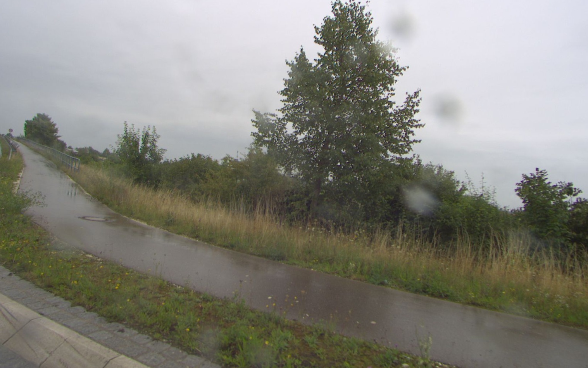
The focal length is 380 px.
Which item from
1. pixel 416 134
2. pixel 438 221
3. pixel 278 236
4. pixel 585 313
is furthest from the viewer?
pixel 438 221

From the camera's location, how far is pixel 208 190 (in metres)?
16.6

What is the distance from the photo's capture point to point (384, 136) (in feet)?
36.1

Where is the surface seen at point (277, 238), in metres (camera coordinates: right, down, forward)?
(-0.35, 1.13, 8.15)

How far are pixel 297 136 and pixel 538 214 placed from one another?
6801 mm

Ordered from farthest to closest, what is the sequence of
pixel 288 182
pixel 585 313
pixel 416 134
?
pixel 288 182, pixel 416 134, pixel 585 313

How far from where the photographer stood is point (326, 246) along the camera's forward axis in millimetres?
8037

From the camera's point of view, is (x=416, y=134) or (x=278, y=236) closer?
(x=278, y=236)

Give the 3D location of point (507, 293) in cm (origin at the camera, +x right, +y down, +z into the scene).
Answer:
(335, 165, 614)

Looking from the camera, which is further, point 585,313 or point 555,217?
point 555,217

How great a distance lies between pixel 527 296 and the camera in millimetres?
6047

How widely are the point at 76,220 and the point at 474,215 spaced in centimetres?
1113

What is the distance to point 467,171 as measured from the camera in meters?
10.5

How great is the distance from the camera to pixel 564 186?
10.6m

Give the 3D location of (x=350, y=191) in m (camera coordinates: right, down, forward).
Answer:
(1.51, 0.18, 10.34)

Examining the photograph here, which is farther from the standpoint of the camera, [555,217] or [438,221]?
[438,221]

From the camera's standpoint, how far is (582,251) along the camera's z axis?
1039cm

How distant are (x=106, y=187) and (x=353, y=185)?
948cm

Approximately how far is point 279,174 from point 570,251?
336 inches

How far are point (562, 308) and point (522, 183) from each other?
6767mm

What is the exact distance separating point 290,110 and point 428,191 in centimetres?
510

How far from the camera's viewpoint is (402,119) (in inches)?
422

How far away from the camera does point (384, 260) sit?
287 inches
